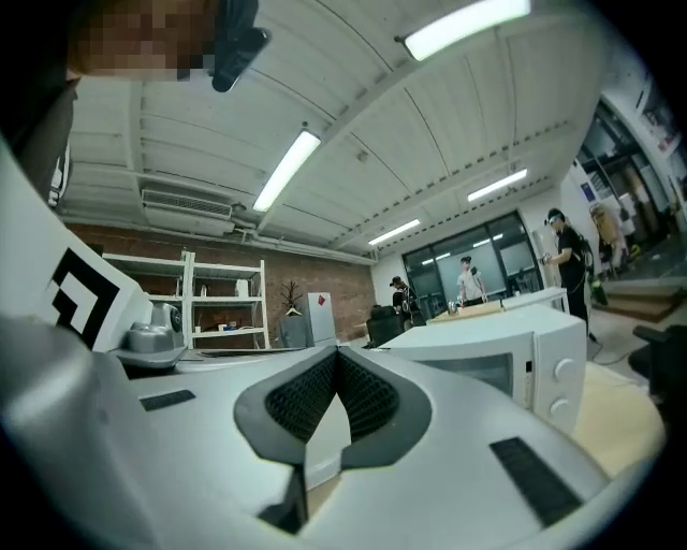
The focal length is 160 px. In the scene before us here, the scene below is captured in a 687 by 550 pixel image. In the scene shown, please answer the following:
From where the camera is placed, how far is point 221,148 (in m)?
1.31

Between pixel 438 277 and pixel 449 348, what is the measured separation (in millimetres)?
4750

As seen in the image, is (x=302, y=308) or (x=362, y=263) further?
(x=362, y=263)

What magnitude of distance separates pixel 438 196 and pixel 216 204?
11.474 ft

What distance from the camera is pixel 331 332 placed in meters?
2.85

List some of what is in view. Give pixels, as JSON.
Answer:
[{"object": "microwave", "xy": [505, 356]}]

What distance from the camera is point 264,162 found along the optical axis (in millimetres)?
1667

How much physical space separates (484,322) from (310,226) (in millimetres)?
3293

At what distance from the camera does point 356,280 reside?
4.87 meters

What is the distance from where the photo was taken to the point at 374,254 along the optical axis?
17.296ft

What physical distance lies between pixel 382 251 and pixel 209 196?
4.75 meters

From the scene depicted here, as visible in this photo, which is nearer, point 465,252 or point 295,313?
point 295,313

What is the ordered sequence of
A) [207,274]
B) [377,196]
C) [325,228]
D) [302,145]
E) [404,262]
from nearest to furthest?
[302,145]
[207,274]
[377,196]
[325,228]
[404,262]

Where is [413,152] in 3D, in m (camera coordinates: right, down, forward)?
(0.962, -1.577, 1.786)

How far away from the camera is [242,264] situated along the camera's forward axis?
8.801ft

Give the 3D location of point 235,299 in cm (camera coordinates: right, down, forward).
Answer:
(-139.3, 38.2, 190.0)

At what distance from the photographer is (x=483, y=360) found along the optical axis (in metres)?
0.39

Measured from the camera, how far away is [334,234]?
3.81m
